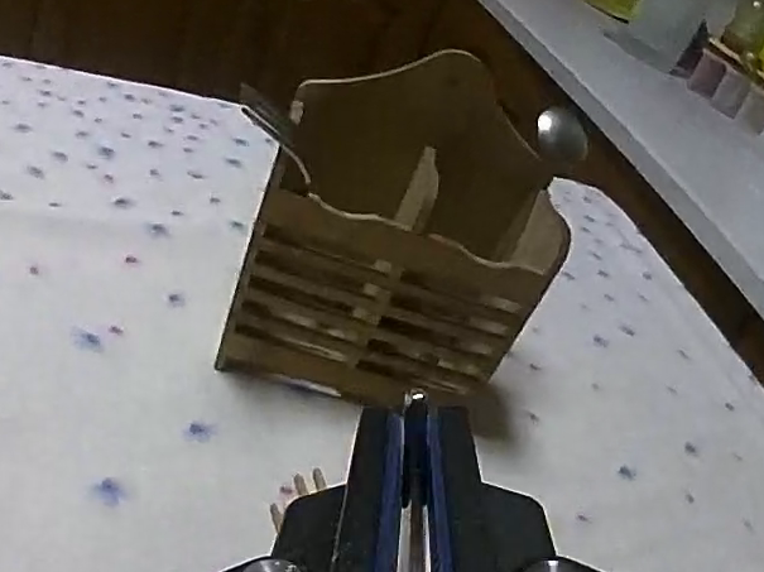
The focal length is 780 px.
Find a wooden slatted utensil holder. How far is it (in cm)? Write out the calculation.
Pixel: (399, 273)
Edges: (258, 213), (570, 241)
Apparent size = √((570 − 258)² + (241 − 213)²) = 313 px
True size ≈ 15.1 cm
Depth = focal length × true size / apparent size = 780 × 15.1 / 313 = 37.6 cm
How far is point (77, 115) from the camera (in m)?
0.55
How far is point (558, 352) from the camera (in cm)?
53.6
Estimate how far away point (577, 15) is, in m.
1.39
